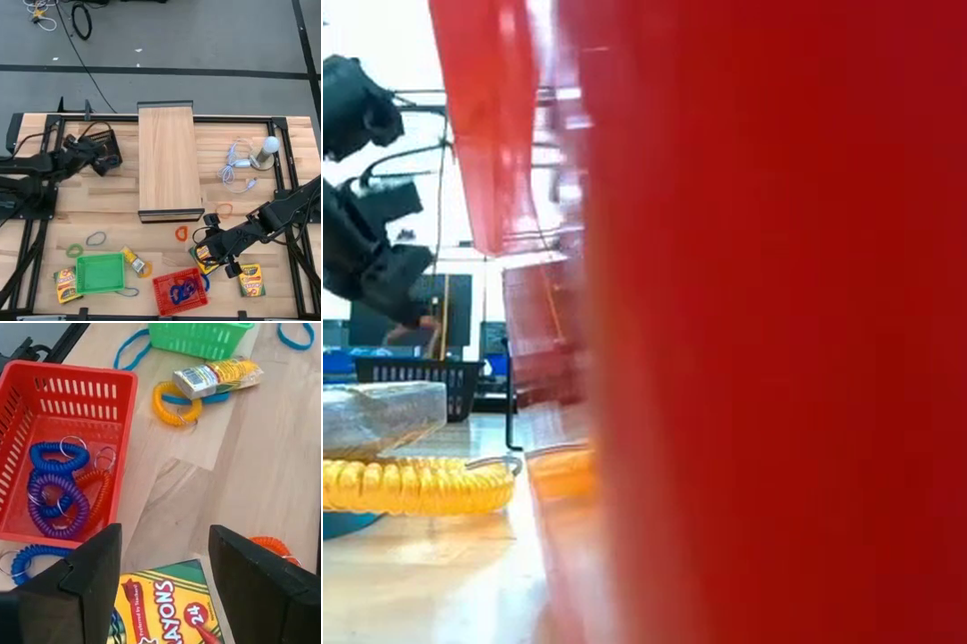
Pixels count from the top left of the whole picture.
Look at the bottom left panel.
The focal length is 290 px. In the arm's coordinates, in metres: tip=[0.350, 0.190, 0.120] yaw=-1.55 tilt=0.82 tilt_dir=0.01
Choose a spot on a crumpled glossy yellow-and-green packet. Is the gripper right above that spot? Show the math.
Crumpled glossy yellow-and-green packet: pixel (218, 377)
Where the gripper would land: (155, 578)
Error right in the picture ≈ 0.063 m
Error up in the picture ≈ 0.190 m
Picture right, in the arm's axes = (cos(yaw), sin(yaw)) = (cos(-1.55), sin(-1.55)) = (0.021, -1.000)
Picture up, in the arm's axes = (-sin(yaw), cos(yaw)) = (1.000, 0.021)
Move = error right × picture right + error up × picture up = 0.063 × (0.021, -1.000) + 0.190 × (1.000, 0.021) = (0.191, -0.059) m
Goal = tip + move = (0.350, 0.190) + (0.191, -0.059) = (0.541, 0.131) m
Distance to move = √(0.191² + (-0.059)²) = 0.200 m
Lined up (within 0.02 m)? 0.200 ≥ 0.02, so no
